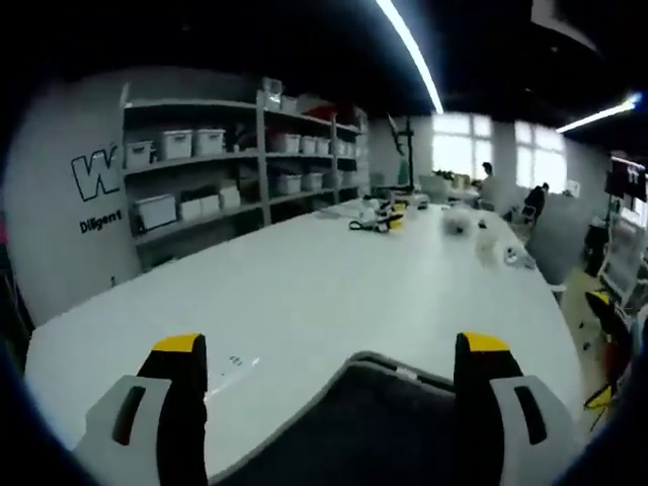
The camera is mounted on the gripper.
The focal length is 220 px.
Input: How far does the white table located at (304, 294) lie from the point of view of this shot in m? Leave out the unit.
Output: 0.48
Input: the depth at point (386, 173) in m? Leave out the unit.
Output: 5.26
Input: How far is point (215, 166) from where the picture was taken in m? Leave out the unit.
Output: 2.30
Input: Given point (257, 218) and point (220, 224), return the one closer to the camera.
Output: point (220, 224)
